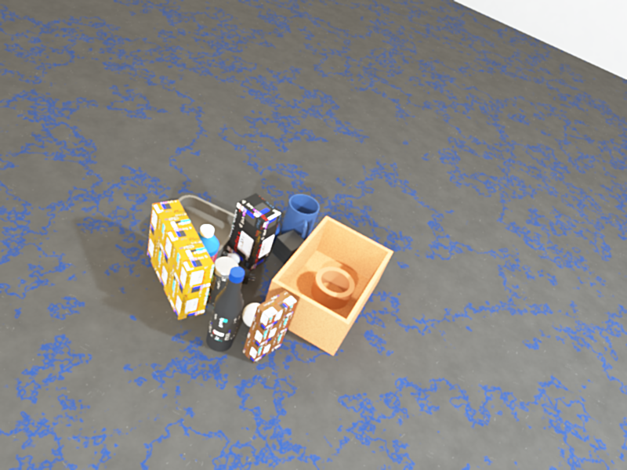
Input: What's the range from the camera to the box at column 253, row 231 in meters?
Output: 1.41 meters
Input: Who's farther from the camera here, the block at column 287, row 246 or the bottle at column 226, row 312?
Output: the block
Input: Does point column 284, row 139 appear closer to the camera than point column 237, row 255 in this picture? Yes or no?
Output: no
